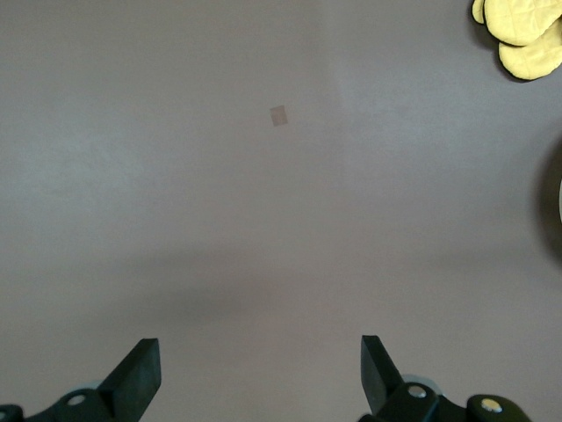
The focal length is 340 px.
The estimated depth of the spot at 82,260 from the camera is 585 mm.
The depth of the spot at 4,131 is 564 mm.
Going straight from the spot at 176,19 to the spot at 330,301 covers 519 mm.
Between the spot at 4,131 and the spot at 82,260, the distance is 249 mm.
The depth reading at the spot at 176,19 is 533 mm.
